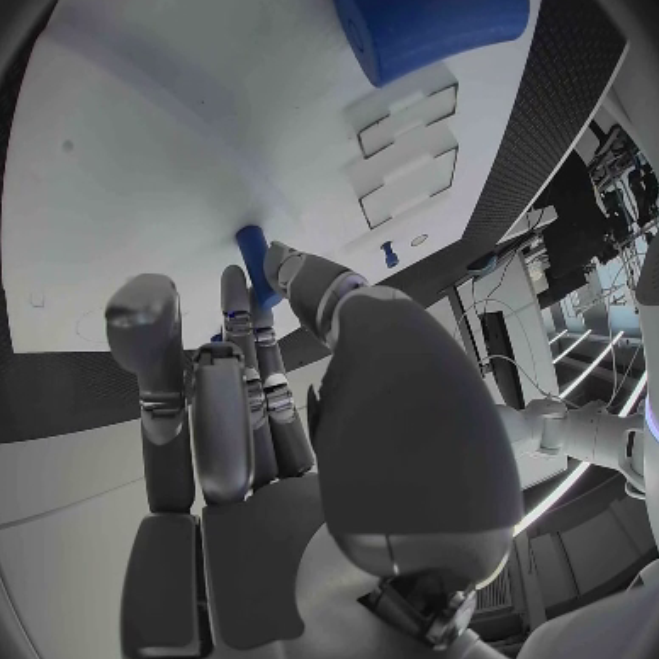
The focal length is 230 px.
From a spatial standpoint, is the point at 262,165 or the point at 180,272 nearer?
the point at 262,165

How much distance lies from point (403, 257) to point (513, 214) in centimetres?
26.3

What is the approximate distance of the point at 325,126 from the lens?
95 mm

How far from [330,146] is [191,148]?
0.228 feet

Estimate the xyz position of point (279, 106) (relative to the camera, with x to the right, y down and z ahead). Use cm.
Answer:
(-2.0, -7.6, 7.8)

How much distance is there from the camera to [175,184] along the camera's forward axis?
82 mm

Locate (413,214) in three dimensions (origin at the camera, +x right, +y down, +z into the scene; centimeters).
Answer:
(8.1, -8.8, 20.1)

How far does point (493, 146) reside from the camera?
145mm

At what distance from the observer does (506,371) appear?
1.960ft

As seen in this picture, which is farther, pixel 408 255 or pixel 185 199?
pixel 408 255

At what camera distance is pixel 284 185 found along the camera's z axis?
11.9 cm

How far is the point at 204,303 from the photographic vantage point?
18.5 cm

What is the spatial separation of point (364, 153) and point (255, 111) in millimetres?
61

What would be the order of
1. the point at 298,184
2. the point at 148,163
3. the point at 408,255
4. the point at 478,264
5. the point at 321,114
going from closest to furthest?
1. the point at 148,163
2. the point at 321,114
3. the point at 298,184
4. the point at 408,255
5. the point at 478,264

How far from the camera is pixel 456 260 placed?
1.601ft

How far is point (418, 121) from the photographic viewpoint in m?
0.097

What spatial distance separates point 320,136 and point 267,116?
3.0 centimetres

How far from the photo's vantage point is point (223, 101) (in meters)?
0.065

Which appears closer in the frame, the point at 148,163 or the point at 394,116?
the point at 148,163

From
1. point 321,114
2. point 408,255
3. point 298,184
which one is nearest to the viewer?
point 321,114

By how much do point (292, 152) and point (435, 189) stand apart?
0.105 m

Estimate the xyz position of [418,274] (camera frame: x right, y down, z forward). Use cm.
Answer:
(18.8, -9.4, 45.6)

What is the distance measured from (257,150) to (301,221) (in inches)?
2.57
